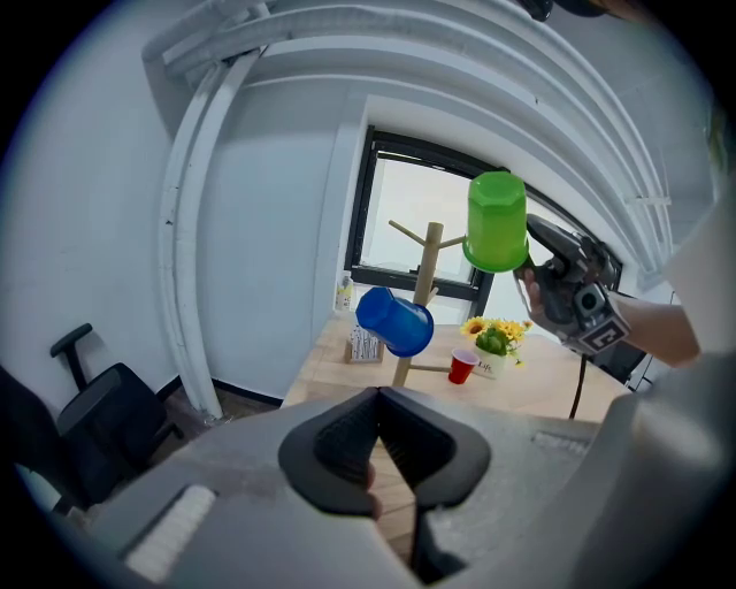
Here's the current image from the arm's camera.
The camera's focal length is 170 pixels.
From the viewpoint of this photo, pixel x=336, y=298 is 74.7 centimetres away.
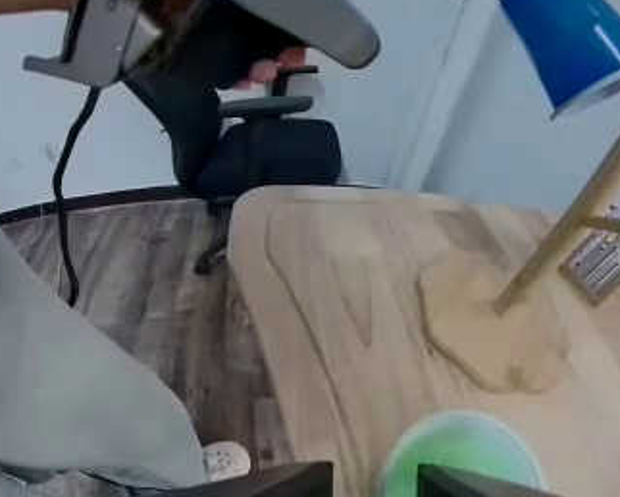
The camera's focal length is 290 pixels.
From the viewpoint of this photo, pixel x=208, y=361 is 94.3 centimetres away.
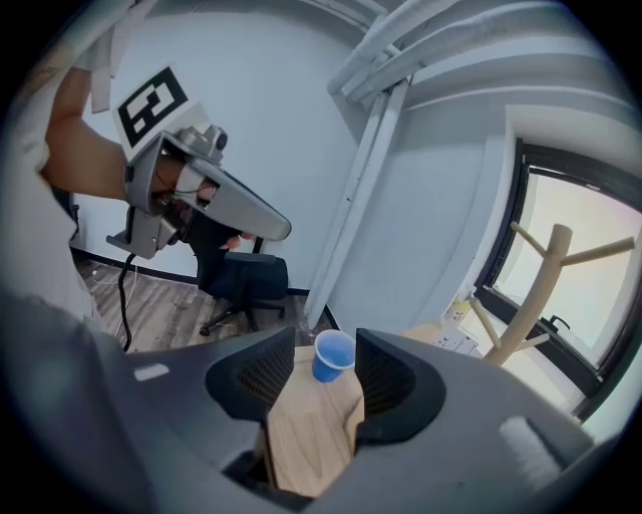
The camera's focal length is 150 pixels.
From the viewpoint of this photo, pixel x=255, y=134 is 92.2 centimetres away.
